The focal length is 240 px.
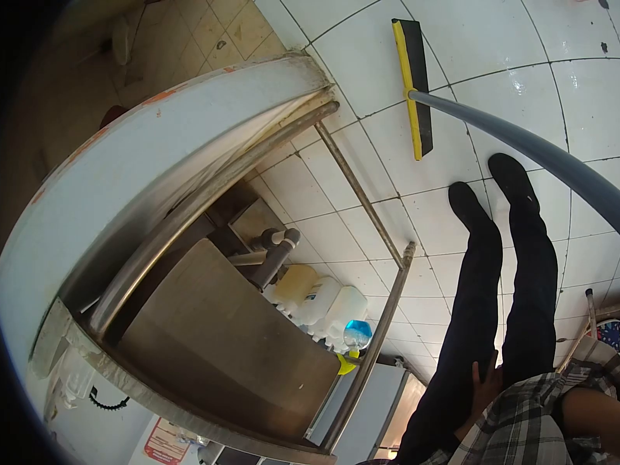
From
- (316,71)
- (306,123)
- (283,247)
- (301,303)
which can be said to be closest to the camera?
(306,123)

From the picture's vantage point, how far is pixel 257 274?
2.485 ft

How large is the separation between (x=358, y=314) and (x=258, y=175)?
92.8 cm

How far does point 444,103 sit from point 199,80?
451 mm

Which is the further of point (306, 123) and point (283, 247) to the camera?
point (283, 247)

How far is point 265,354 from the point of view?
0.459 m

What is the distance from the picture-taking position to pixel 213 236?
55.67 inches

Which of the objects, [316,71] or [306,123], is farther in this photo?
[316,71]

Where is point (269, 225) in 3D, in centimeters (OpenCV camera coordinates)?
(-21.9, -3.9, 126.5)

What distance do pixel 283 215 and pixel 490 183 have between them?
3.068 ft

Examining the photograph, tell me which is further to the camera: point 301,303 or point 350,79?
point 301,303

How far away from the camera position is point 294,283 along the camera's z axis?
4.653 feet

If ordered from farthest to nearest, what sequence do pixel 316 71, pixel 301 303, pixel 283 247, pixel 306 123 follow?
pixel 301 303
pixel 283 247
pixel 316 71
pixel 306 123

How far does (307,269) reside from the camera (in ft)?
4.777

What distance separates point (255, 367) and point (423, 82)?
0.786 meters

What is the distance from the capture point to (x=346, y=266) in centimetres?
124.4

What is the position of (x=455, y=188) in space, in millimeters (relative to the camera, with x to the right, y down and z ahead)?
(441, -138, 624)

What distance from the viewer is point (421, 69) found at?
0.451m

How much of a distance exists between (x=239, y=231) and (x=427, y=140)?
910 millimetres

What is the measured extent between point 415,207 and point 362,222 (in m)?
0.259

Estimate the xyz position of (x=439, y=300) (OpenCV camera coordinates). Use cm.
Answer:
(73.3, 40.5, 118.9)

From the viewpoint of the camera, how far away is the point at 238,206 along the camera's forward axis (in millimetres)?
1272

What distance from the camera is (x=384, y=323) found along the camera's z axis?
669 millimetres
